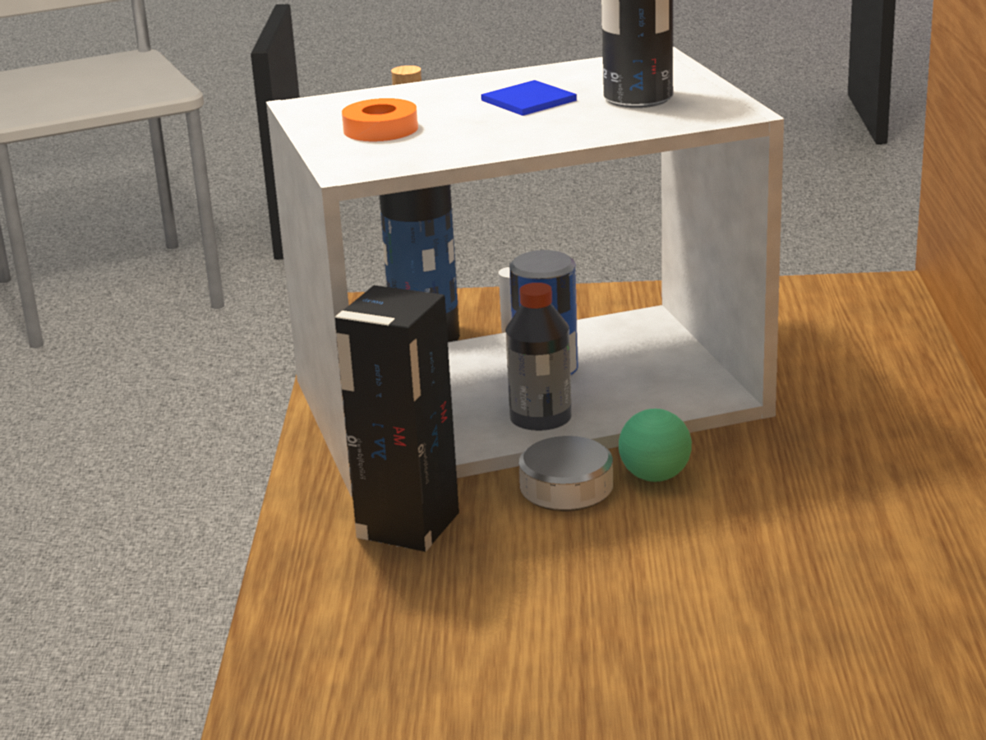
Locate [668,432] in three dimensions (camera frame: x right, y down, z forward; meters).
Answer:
(0.158, 0.056, 1.530)

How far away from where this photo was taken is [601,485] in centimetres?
152.6

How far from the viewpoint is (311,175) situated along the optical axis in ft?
4.813

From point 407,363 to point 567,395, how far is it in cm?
27.9

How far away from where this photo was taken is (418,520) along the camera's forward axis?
1.464 metres

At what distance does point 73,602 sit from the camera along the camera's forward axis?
261.1 cm

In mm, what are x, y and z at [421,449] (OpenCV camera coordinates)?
(-60, 67, 1439)

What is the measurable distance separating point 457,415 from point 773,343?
31.4 centimetres

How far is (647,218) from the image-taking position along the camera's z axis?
3.920m

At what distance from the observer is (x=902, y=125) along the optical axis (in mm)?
4416

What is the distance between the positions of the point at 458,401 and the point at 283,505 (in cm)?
22.9

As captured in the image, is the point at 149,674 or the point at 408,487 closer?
the point at 408,487

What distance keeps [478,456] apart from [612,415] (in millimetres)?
148

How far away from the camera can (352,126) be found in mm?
1534

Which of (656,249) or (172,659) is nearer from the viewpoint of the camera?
(172,659)

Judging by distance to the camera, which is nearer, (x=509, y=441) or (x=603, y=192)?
(x=509, y=441)

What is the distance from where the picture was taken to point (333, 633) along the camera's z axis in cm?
137.5
